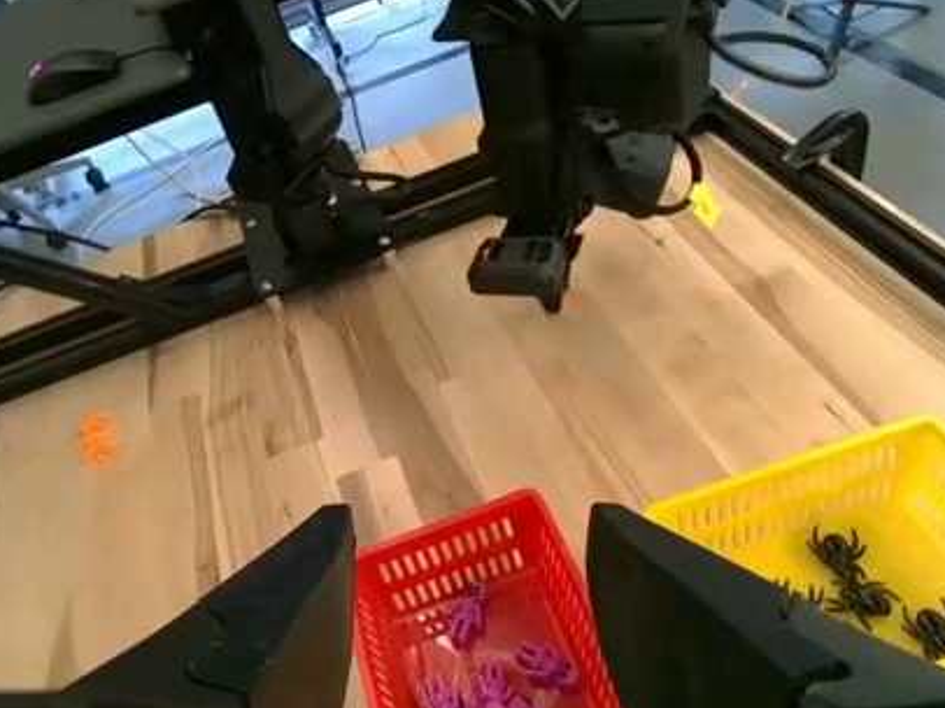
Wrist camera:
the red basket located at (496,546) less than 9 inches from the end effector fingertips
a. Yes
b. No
b. No

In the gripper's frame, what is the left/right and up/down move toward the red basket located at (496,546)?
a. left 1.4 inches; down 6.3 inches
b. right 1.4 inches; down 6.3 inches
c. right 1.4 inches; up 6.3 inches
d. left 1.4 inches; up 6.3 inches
b. right 1.4 inches; down 6.3 inches

